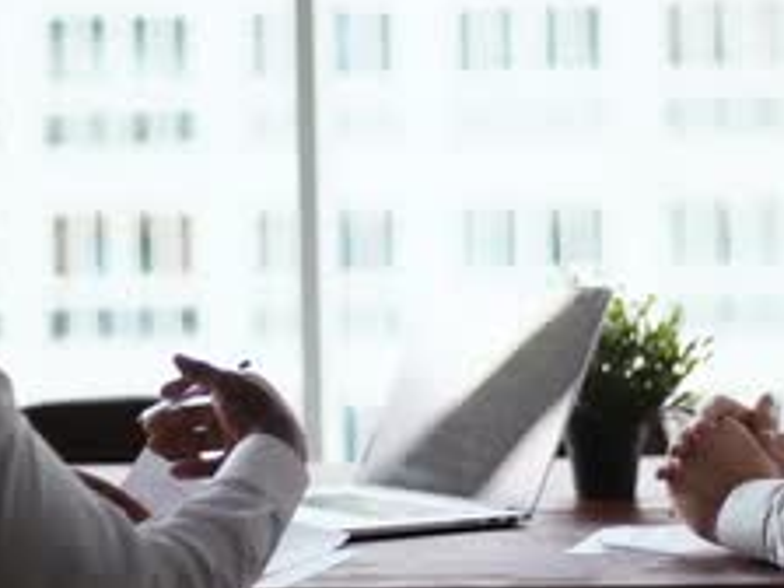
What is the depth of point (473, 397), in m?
2.008
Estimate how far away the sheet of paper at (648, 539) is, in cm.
177.4
